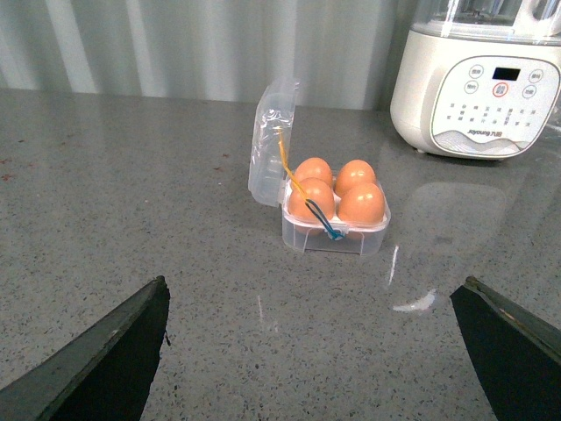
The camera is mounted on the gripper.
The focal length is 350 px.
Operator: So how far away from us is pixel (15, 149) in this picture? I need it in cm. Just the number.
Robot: 49.2
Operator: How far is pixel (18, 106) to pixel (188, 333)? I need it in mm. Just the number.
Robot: 668
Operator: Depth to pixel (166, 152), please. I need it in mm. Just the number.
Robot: 508
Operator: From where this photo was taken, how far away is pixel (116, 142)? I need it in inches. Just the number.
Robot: 20.8
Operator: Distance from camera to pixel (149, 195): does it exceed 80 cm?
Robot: No.
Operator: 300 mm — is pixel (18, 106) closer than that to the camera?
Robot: No.
